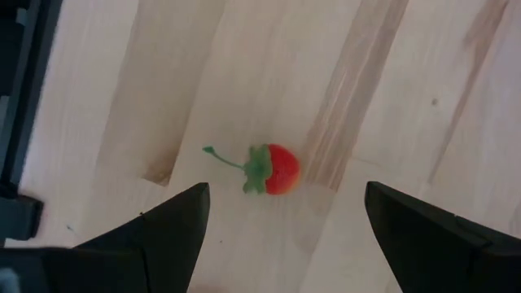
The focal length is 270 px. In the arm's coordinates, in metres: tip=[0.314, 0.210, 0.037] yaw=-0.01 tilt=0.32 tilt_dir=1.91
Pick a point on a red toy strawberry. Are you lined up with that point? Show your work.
Red toy strawberry: pixel (272, 167)
Spot straight below the gripper: (288, 180)
Error right in the image ≈ -0.008 m
Error up in the image ≈ 0.007 m
Image right, in the arm's axes = (cos(yaw), sin(yaw)) = (cos(-0.01), sin(-0.01)) = (1.000, -0.010)
Image up, in the arm's axes = (-sin(yaw), cos(yaw)) = (0.010, 1.000)
Move = error right × image right + error up × image up = -0.008 × (1.000, -0.010) + 0.007 × (0.010, 1.000) = (-0.008, 0.007) m
Target = tip + move = (0.314, 0.210) + (-0.008, 0.007) = (0.306, 0.217) m
Distance to move = √((-0.008)² + 0.007²) = 0.011 m
Lined up (within 0.02 m)? 0.011 < 0.02, so yes
